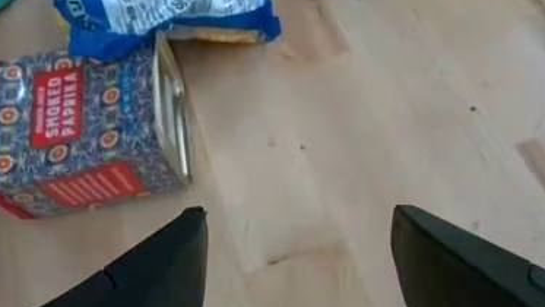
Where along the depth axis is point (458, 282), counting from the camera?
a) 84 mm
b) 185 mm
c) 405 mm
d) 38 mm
a
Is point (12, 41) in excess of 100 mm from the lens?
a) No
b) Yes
b
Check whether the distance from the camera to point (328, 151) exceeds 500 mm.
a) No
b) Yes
a
